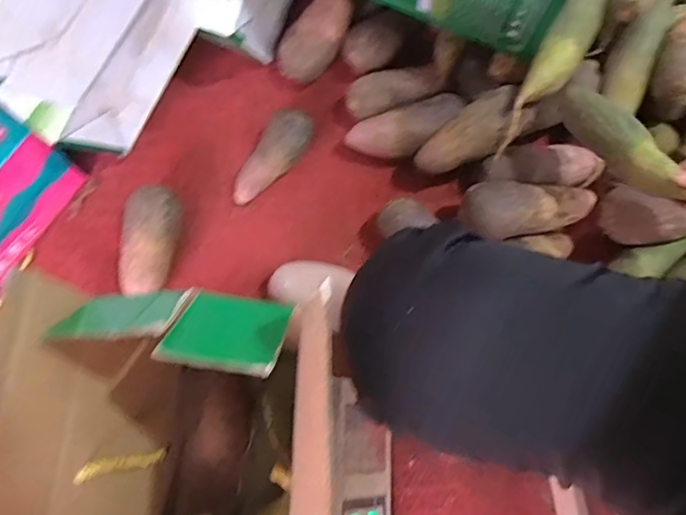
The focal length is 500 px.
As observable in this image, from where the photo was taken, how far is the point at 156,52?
0.649 metres

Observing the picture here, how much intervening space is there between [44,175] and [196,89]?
26.1cm

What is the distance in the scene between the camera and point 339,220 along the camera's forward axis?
2.501 ft

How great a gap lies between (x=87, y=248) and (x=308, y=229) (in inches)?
12.21

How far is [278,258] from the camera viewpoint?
2.422 feet

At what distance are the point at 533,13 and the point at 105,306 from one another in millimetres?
569

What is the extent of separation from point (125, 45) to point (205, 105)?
197 millimetres

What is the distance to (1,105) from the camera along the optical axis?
23.89 inches

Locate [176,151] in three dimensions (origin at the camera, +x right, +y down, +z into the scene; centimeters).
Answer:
(-25.6, -16.3, 77.2)

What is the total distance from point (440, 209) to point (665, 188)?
29.1 centimetres

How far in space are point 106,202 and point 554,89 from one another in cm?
63.2

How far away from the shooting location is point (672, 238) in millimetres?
640

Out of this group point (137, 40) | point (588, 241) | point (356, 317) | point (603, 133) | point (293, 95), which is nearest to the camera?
point (356, 317)

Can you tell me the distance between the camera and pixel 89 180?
744mm

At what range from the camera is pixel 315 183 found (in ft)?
2.481

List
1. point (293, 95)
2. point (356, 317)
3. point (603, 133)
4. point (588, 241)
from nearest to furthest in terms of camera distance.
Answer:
point (356, 317) → point (603, 133) → point (588, 241) → point (293, 95)

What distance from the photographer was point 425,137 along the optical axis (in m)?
0.708

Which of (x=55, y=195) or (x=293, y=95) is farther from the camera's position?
(x=293, y=95)

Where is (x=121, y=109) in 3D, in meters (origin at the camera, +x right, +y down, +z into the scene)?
(-0.290, -0.193, 0.656)

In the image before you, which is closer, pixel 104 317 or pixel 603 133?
pixel 104 317

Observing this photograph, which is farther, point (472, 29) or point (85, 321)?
point (472, 29)

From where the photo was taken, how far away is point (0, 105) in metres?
0.607

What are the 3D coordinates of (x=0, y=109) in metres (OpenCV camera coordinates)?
(-0.415, -0.179, 0.609)
